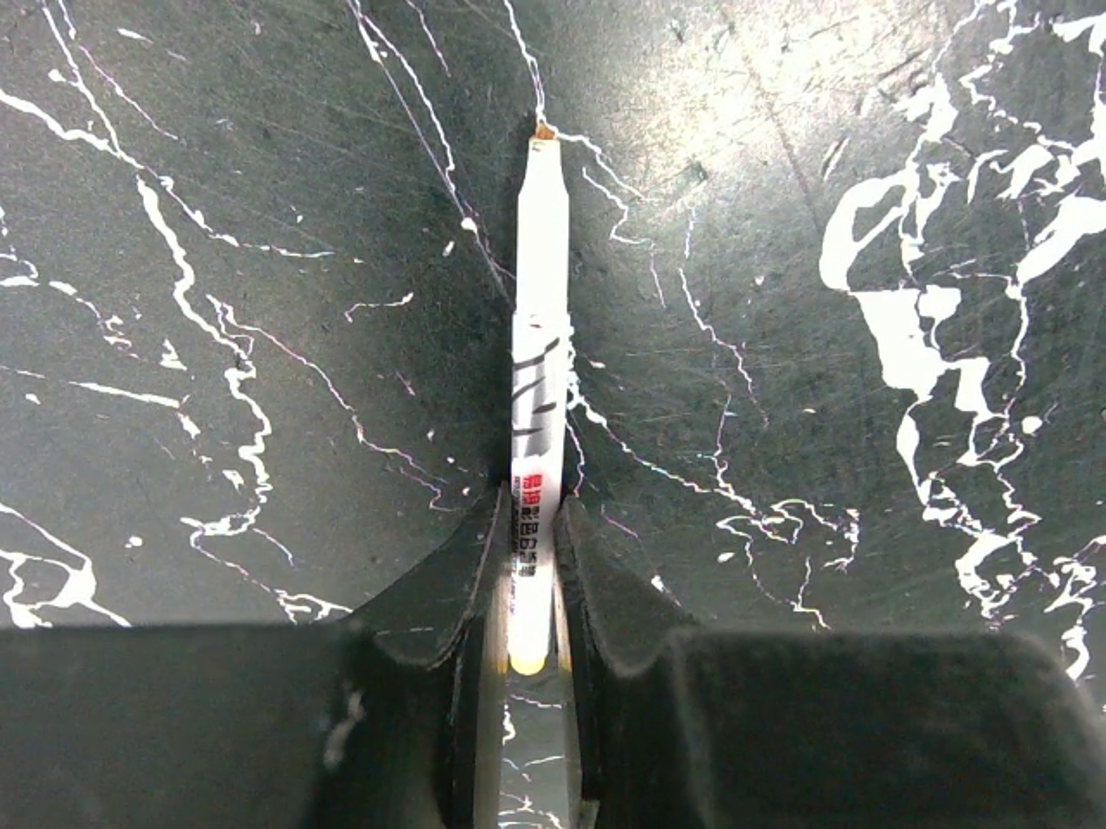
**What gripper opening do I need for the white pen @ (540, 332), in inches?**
Close to 0.4 in.

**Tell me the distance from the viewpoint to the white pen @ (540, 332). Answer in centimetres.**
Estimated at 12.2 cm.

